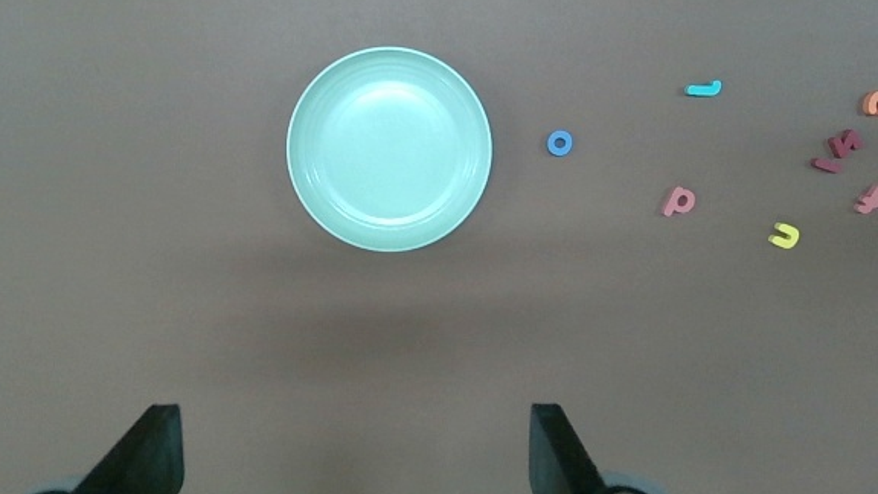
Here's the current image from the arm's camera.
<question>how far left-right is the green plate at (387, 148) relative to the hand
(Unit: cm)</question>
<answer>Right: 0.3 cm.</answer>
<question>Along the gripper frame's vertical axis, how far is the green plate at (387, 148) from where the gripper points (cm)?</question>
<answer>Up: 7.0 cm.</answer>
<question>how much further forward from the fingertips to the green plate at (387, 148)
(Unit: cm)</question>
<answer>~42.8 cm.</answer>
